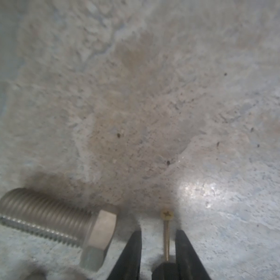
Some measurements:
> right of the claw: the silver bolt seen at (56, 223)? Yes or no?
No
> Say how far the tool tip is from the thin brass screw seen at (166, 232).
Approximately 0.3 inches
